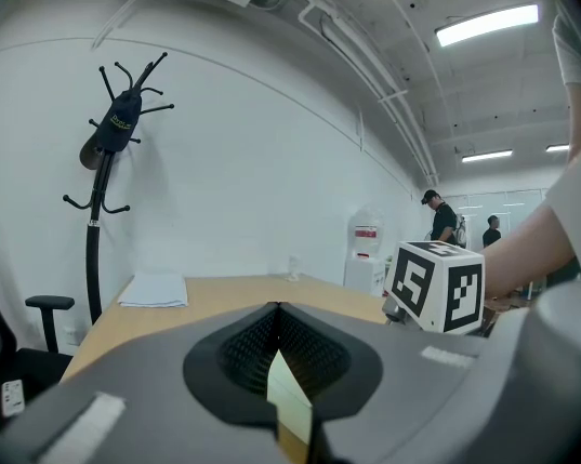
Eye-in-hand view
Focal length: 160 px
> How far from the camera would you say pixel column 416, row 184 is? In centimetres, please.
365.3 centimetres
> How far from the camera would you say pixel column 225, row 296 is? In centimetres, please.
56.1 centimetres
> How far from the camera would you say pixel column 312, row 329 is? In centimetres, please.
7.2 centimetres
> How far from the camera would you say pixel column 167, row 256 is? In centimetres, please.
64.7 centimetres
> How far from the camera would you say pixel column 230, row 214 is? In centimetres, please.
84.5 centimetres
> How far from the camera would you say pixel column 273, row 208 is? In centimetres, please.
101.1 centimetres
